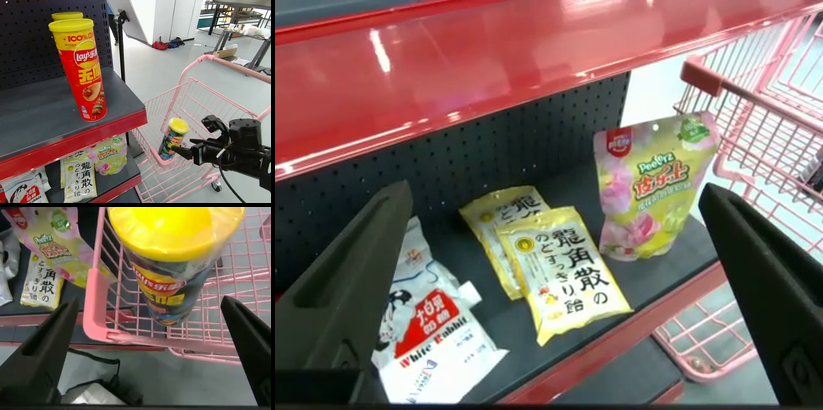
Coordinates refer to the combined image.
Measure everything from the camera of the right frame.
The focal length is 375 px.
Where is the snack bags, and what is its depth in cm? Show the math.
Position in the image: (560, 268)
Edge pixels: (520, 285), (599, 254)
Size in the image = √((599 − 520)² + (285 − 254)²) = 85 px
Actual size ≈ 12.3 cm
Distance from the camera = focal length × actual size ÷ size in the image = 375 × 12.3 ÷ 85 = 54.3 cm
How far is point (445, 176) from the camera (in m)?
0.570
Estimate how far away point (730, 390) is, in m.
0.905
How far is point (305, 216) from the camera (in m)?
0.496
